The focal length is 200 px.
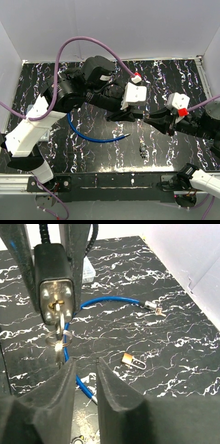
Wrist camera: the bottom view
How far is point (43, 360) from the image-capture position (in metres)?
0.520

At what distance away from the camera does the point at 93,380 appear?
527 millimetres

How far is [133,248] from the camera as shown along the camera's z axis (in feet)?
2.949

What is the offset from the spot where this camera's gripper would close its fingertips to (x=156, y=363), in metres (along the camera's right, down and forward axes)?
(0.156, 0.066, 0.460)

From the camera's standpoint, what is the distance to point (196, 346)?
0.682 metres

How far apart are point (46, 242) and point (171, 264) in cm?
85.4

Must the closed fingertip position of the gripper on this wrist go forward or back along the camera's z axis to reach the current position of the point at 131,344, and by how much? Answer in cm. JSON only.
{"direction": "forward", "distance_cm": 47.3}

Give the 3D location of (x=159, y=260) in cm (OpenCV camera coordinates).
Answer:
(21.4, -31.9, 89.6)

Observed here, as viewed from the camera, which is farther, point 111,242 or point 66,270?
point 111,242

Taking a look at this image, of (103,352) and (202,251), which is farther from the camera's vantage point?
(202,251)

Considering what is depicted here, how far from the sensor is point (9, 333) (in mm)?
536

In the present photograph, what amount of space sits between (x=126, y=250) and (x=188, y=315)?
39.0 cm

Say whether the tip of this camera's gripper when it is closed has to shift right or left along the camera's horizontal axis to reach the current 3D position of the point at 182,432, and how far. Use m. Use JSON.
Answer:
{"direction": "right", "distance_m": 0.031}

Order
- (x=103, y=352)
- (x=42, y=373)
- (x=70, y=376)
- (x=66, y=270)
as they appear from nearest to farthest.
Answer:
1. (x=66, y=270)
2. (x=70, y=376)
3. (x=42, y=373)
4. (x=103, y=352)

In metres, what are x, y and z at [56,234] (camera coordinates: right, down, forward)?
(-0.220, -0.405, 0.788)

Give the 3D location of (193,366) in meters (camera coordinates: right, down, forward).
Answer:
(0.251, 0.100, 0.635)

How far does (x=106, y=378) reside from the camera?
0.102 meters

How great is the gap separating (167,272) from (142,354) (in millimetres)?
432

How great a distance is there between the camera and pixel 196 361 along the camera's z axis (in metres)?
0.649

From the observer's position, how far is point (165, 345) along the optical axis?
2.133ft

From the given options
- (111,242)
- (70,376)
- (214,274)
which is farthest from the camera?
(111,242)

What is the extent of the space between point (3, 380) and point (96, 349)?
0.866 feet

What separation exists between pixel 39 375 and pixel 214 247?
0.697 metres

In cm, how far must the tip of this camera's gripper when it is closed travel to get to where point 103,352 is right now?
43.3

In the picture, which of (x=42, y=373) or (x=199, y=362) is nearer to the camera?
(x=42, y=373)

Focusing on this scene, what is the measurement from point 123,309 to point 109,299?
6.1cm

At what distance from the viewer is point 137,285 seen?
2.546 feet
